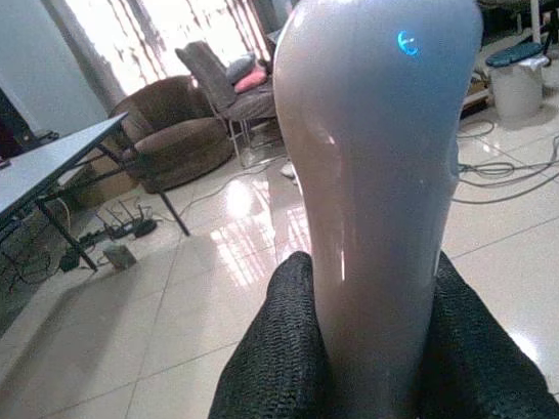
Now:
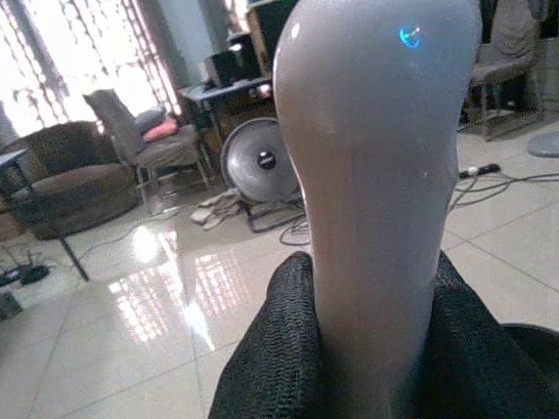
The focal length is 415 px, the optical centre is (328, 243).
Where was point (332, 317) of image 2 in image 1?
on the gripper
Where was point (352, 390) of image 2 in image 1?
on the gripper
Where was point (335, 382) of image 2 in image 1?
on the gripper
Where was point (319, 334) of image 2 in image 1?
on the gripper
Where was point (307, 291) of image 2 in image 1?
on the gripper
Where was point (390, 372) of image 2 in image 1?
on the gripper
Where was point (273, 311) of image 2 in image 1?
on the gripper
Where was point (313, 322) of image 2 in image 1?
on the gripper
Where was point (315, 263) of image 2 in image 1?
on the gripper
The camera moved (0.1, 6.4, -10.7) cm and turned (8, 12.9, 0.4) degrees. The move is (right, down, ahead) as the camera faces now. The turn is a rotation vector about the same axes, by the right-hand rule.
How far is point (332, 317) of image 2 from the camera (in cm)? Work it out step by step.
Same point in image 1: it moves with the camera, so can't triangulate
Depth ≈ 6.5 cm
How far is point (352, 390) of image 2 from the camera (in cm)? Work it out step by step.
Same point in image 1: it moves with the camera, so can't triangulate
Depth ≈ 7.0 cm
